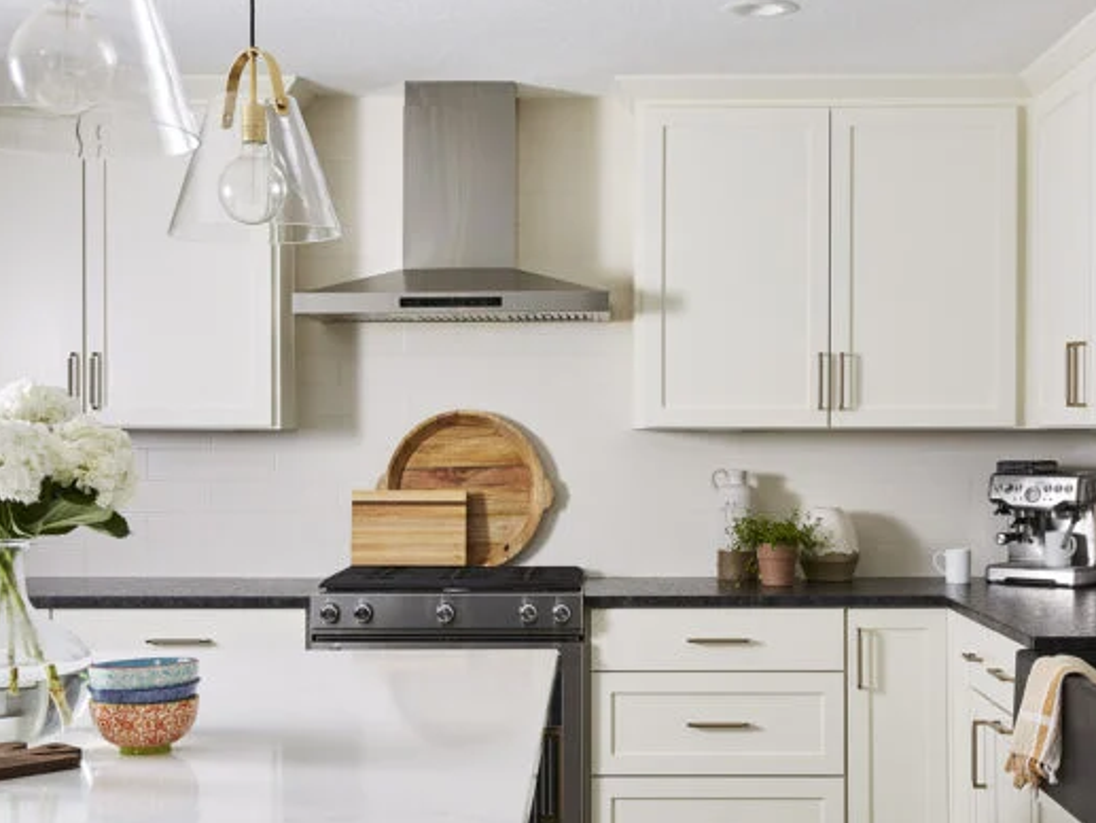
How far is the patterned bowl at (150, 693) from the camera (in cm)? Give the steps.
Edges: (90, 697), (198, 689)
Actual size ≈ 14.6 cm
Apparent size = sqrt((198 - 90)^2 + (697 - 689)^2) = 108 px
Focal length ≈ 1520 px
Depth = focal length * actual size / apparent size = 1520 * 14.6 / 108 = 205.5 cm
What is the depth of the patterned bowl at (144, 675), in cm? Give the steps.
Edges: (88, 677), (199, 669)
Actual size ≈ 15.5 cm
Apparent size = sqrt((199 - 88)^2 + (677 - 669)^2) = 111 px
Depth = focal length * actual size / apparent size = 1520 * 15.5 / 111 = 212.3 cm
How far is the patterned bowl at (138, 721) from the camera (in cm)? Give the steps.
Edges: (93, 723), (197, 714)
Actual size ≈ 14.2 cm
Apparent size = sqrt((197 - 93)^2 + (723 - 714)^2) = 104 px
Depth = focal length * actual size / apparent size = 1520 * 14.2 / 104 = 207.5 cm
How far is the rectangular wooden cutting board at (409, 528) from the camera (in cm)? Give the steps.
Edges: (350, 528), (468, 528)
Actual size ≈ 36.1 cm
Apparent size = 468 - 350 = 118 px
Depth = focal length * actual size / apparent size = 1520 * 36.1 / 118 = 465.0 cm
